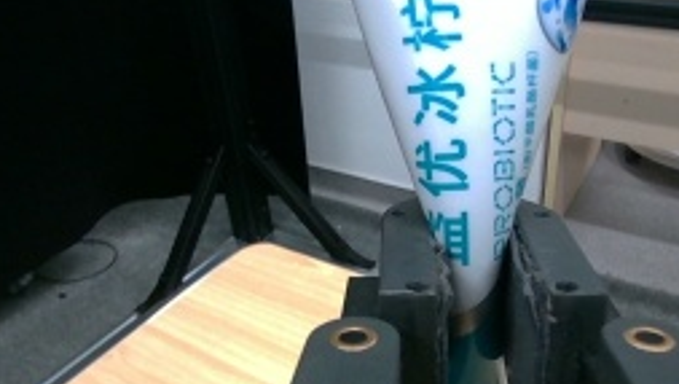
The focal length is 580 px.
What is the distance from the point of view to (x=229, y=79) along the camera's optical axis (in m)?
1.341

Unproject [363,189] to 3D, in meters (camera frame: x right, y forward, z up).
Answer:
(0.074, 1.691, 0.007)

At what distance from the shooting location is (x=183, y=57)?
153.0 cm

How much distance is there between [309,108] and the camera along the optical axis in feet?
5.435

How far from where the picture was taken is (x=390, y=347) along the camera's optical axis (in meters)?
0.068

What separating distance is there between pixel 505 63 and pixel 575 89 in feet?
4.265

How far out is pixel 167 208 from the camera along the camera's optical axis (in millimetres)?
1779

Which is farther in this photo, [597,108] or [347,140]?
[347,140]

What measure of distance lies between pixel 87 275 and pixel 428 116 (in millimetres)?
1625

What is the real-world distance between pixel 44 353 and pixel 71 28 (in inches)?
27.27

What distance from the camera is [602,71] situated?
1.199 meters

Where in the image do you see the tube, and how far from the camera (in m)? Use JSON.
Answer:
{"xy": [471, 49], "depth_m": 0.074}

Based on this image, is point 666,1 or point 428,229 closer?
point 428,229

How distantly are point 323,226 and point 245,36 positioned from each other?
47.8 centimetres

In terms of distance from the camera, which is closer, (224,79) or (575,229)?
(224,79)

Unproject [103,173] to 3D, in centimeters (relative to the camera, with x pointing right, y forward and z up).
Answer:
(-56.6, 149.5, 4.4)

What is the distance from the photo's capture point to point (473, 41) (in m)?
0.074

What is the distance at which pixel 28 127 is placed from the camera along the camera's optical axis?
51.53 inches
